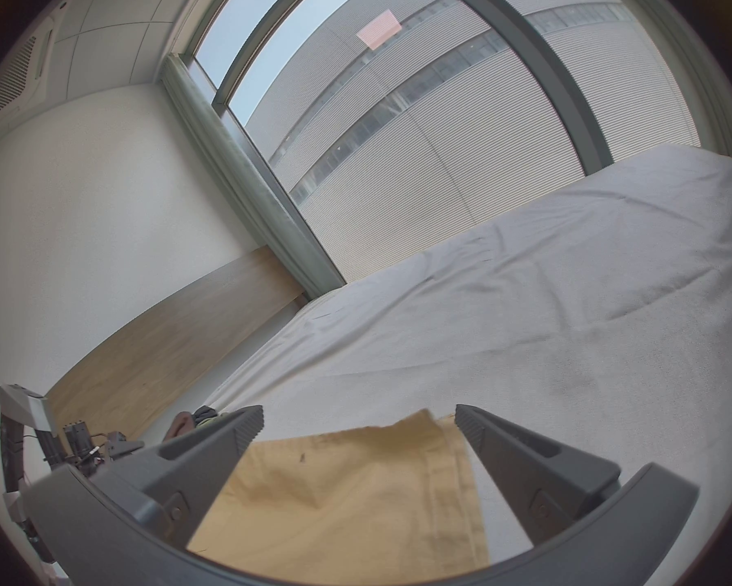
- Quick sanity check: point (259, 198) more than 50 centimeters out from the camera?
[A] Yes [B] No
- A
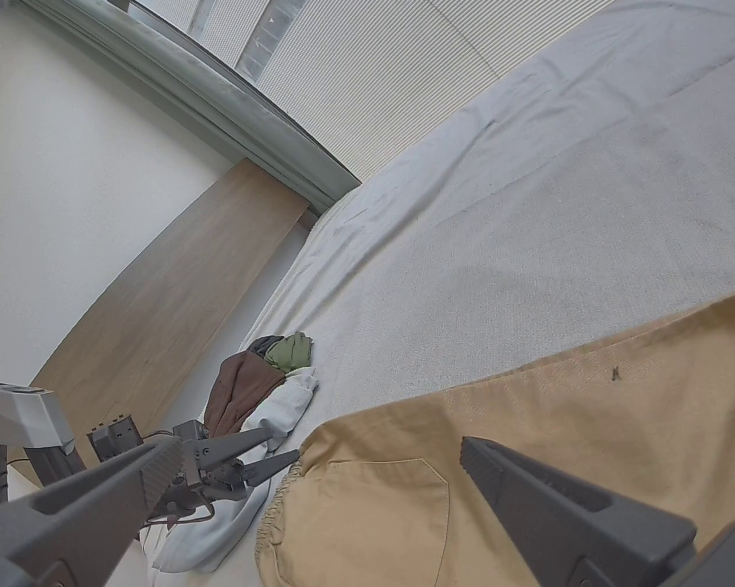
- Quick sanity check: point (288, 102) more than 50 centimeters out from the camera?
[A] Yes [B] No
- A
